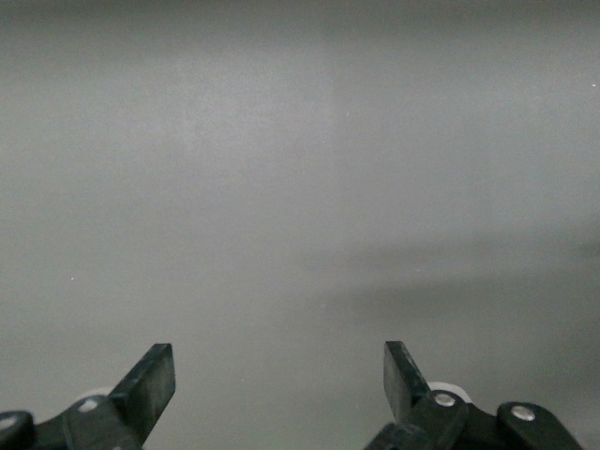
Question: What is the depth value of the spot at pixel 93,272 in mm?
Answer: 569 millimeters

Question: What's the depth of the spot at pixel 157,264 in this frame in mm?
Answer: 564 millimeters

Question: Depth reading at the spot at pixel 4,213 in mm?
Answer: 556 millimeters

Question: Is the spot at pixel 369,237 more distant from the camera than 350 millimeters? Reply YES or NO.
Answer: YES

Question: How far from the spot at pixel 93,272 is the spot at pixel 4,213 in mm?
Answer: 160 millimeters

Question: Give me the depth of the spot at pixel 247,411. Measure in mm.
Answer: 603 millimeters

